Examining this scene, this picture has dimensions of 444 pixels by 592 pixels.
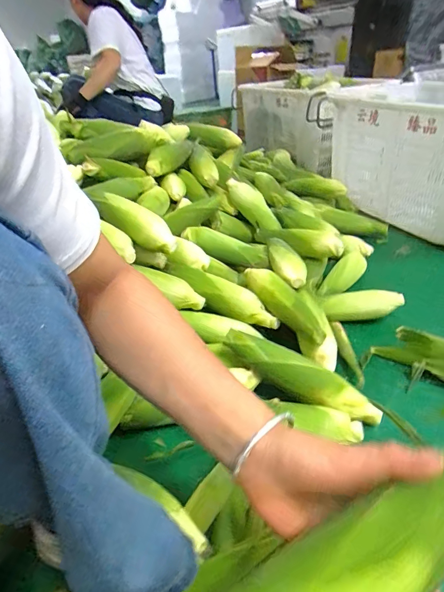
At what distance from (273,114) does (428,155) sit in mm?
834

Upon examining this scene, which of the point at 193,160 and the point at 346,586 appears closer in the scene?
the point at 346,586

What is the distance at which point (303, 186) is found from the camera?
1284mm

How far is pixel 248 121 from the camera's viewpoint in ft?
6.037

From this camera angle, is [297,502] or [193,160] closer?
[297,502]

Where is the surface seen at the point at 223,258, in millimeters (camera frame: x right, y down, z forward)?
(3, -89, 859)

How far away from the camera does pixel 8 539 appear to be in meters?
0.441

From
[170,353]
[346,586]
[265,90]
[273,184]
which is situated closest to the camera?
[346,586]

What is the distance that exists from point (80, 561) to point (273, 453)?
5.29 inches

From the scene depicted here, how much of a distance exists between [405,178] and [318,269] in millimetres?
554

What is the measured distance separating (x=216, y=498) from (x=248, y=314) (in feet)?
1.144

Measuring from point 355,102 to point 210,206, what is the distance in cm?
65.6

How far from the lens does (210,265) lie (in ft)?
2.743

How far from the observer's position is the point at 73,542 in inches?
8.06

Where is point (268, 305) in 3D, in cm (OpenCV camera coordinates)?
(9.2, 1.8, 71.4)

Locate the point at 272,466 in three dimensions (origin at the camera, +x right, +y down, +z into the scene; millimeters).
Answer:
(35, 116, 248)

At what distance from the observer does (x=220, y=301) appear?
713 mm

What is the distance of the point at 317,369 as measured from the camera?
0.582 meters

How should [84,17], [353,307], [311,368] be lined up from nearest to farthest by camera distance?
[311,368]
[353,307]
[84,17]

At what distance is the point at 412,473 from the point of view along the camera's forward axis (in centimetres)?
21.0

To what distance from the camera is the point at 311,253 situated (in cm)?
90.8

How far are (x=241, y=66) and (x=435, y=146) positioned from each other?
1941 millimetres

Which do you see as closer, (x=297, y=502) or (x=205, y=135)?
(x=297, y=502)
